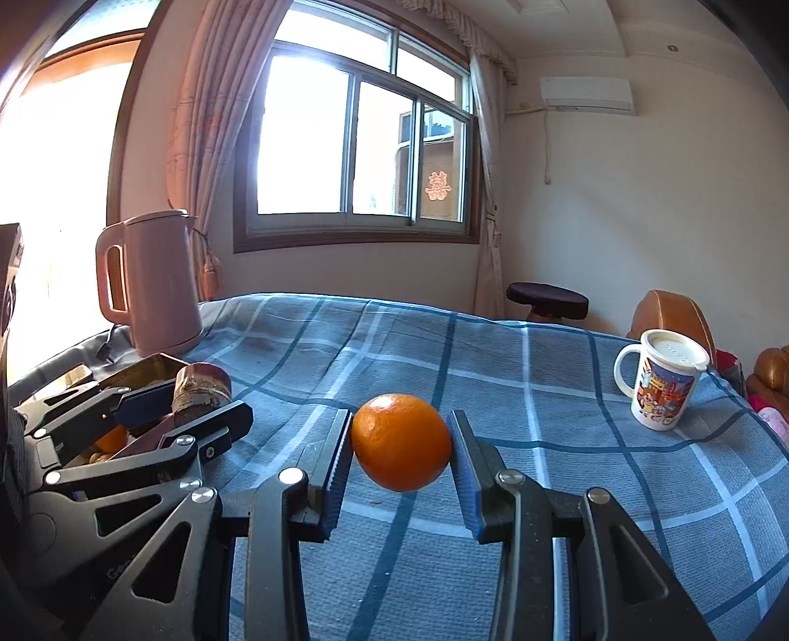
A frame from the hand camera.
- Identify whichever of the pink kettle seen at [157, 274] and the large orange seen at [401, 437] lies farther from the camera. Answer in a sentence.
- The farther one is the pink kettle.
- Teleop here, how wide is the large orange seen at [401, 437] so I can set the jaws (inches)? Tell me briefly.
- Close to 1.3 in.
